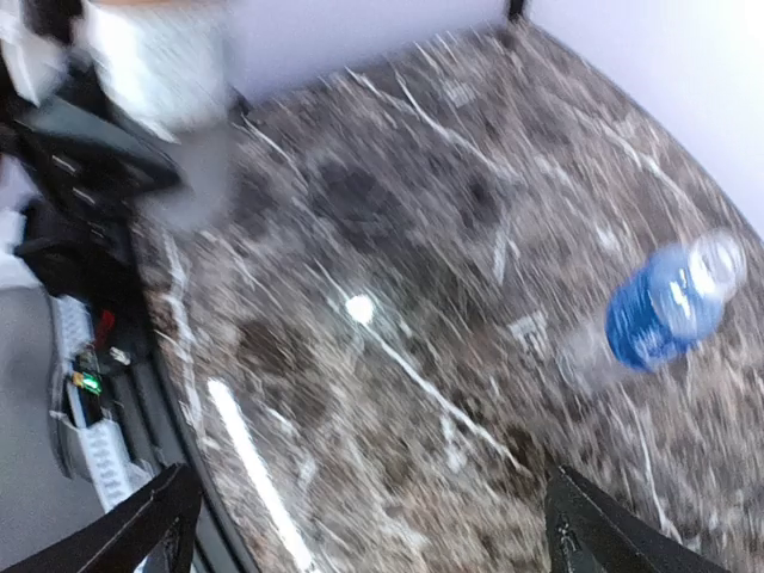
How much do the fingers need to go left or right to get in line with the white cap at (718, 256)?
a) left: 18.4 cm b) right: 18.4 cm
-> b) right: 18.4 cm
Check the distance from my fingertips to the blue-labelled bottle.
a) 20.0 cm b) 3.1 cm c) 5.7 cm d) 10.7 cm
-> a) 20.0 cm
Along the viewing direction, how far away is the white cap at (718, 256)?
a) 16.3 cm b) 9.8 cm c) 5.8 cm
-> a) 16.3 cm
up/down in my cam frame to face the white cap at (718, 256)
a) up b) down
-> a) up
